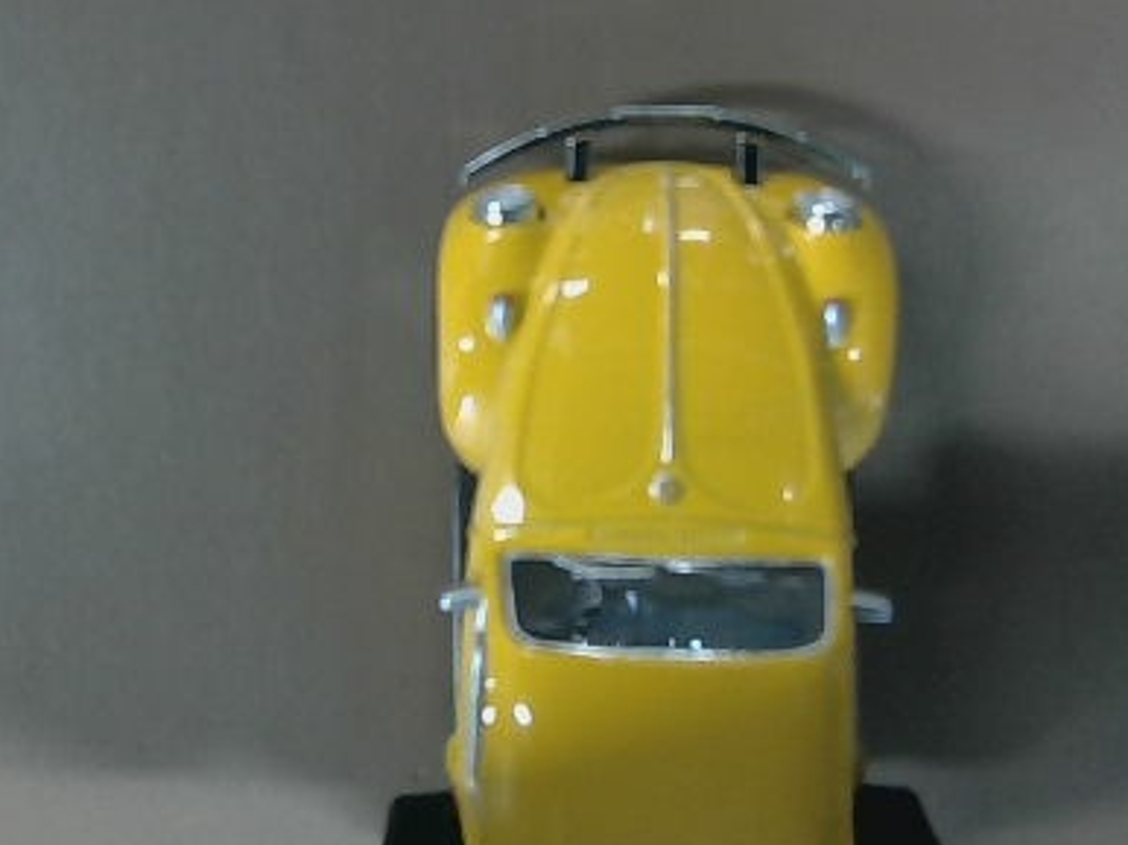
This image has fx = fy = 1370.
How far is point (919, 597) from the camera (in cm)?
17.5
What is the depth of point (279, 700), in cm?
18.1
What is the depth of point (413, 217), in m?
0.164
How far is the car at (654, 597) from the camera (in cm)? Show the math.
Physical span ≈ 4.1 cm
Edges: (445, 597), (851, 597)
Apparent span = 851 − 445 = 406 px
Distance = focal length × physical span ÷ apparent span = 1370 × 4.1 ÷ 406 = 13.8 cm
